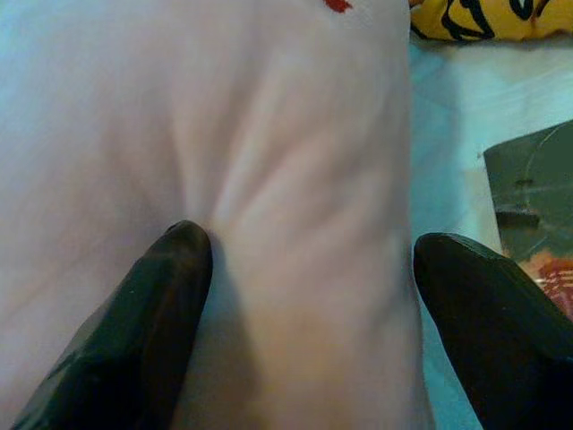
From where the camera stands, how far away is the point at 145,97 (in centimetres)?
9.9

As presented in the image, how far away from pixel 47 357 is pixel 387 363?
74 mm

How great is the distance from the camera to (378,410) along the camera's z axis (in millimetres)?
82

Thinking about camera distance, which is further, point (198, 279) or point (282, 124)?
point (282, 124)

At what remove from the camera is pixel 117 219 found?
0.095 m

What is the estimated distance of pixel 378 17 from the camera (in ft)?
0.423

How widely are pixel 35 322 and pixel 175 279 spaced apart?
0.035m

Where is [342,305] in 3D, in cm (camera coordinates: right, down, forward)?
(1.3, 2.2, 8.8)

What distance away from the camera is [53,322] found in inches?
3.15

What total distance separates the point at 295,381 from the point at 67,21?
11.0cm

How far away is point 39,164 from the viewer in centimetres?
9.2

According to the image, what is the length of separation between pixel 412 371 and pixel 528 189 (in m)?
0.083

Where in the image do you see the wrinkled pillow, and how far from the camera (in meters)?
(296,178), 0.101 meters

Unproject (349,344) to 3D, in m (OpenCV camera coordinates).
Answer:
(0.014, 0.030, 0.084)

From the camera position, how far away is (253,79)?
0.106 m

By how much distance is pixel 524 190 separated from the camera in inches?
5.21
